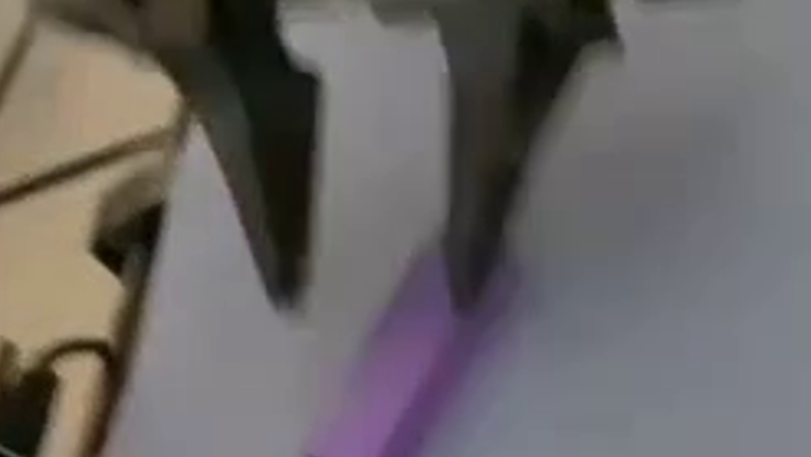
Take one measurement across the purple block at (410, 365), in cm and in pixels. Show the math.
True size ≈ 2.6 cm
Endpoints: (367, 341), (453, 390)
Size in the image = √((453 − 367)² + (390 − 341)²) = 99 px
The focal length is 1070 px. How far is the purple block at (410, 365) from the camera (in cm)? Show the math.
Distance from the camera = focal length × true size ÷ size in the image = 1070 × 2.6 ÷ 99 = 28.1 cm
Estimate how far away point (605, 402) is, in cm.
25.6
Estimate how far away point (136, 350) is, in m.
0.350
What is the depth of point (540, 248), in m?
0.295
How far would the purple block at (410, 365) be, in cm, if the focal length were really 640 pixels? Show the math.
Distance from the camera = focal length × true size ÷ size in the image = 640 × 2.6 ÷ 99 = 16.8 cm
